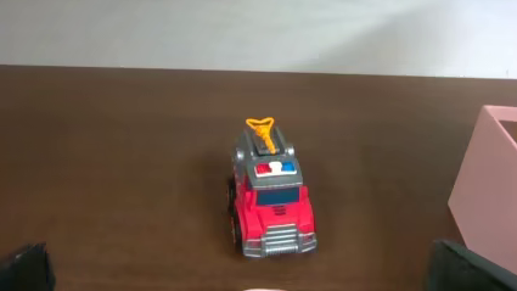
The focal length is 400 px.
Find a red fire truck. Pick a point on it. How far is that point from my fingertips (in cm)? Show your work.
Where the fingertips would meet: at (238, 262), depth ≈ 9.5 cm
Red fire truck: at (269, 205), depth ≈ 29.8 cm
Ahead = object depth − fingertip depth = 29.8 − 9.5 = 20.3 cm
Right of the fingertips ≈ 2.1 cm
Down from the fingertips ≈ 2.8 cm
Total distance = √(ahead² + right² + down²) = √(20.3² + 2.1² + 2.8²) = 20.6 cm
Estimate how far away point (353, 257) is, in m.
0.306
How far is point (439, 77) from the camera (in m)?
0.607
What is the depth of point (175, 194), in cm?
37.0
